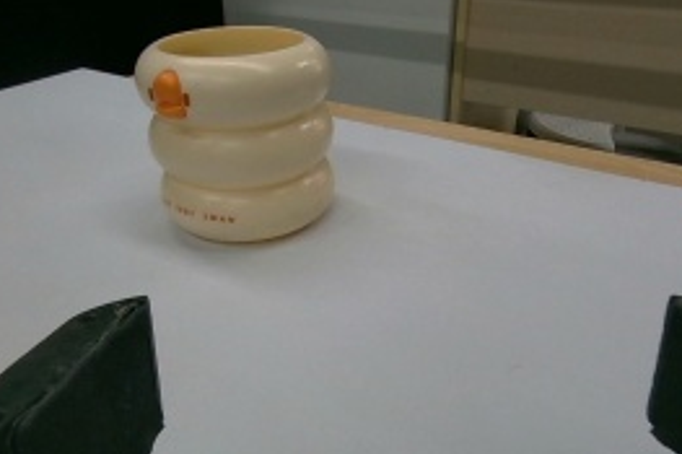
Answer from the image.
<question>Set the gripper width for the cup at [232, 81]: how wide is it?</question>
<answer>9.6 cm</answer>
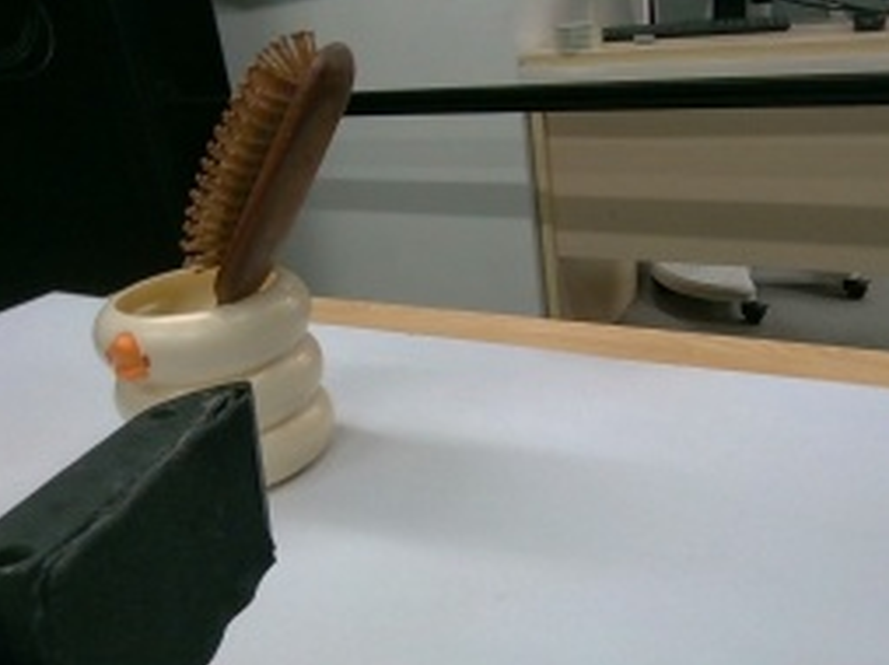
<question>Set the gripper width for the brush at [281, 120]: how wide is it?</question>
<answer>4.5 cm</answer>
